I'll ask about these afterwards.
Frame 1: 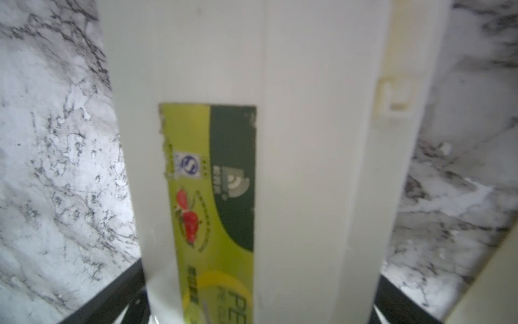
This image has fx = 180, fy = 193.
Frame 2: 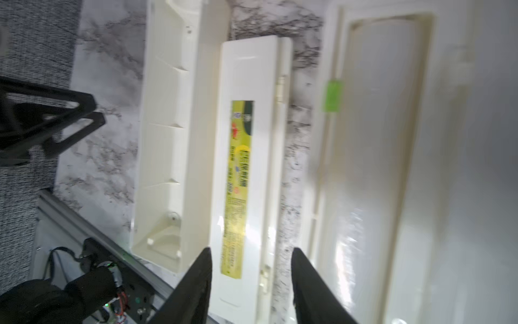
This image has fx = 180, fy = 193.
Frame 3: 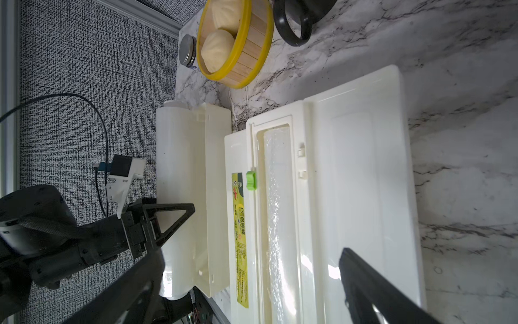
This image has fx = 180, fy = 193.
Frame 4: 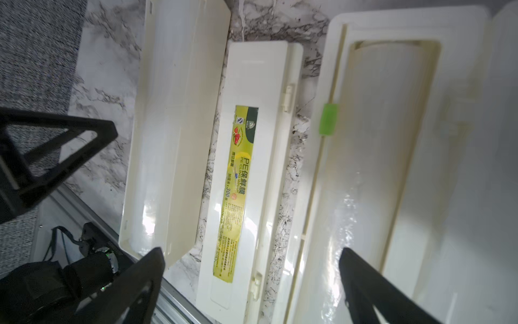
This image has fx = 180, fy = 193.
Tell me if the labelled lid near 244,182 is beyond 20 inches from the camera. no
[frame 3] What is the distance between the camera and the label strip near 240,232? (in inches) 12.4 inches
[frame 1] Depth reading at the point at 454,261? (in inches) 3.6 inches
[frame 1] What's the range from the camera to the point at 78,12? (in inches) 4.3 inches
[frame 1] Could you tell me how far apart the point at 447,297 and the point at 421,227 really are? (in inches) 1.6 inches
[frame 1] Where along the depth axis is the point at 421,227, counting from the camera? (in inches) 3.6 inches
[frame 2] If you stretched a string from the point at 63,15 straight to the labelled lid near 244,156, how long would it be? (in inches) 21.1 inches
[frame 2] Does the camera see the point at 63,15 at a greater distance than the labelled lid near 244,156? yes
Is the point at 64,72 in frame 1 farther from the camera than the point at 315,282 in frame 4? no
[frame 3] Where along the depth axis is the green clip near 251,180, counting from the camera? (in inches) 8.8 inches
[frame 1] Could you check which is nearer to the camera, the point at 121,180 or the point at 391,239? the point at 391,239
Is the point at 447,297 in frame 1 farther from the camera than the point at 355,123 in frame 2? no
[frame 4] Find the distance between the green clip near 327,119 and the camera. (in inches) 5.5 inches
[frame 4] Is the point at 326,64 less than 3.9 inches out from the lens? no
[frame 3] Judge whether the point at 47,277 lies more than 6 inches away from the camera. yes
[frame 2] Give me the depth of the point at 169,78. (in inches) 10.0 inches
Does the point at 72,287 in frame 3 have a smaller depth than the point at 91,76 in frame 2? no
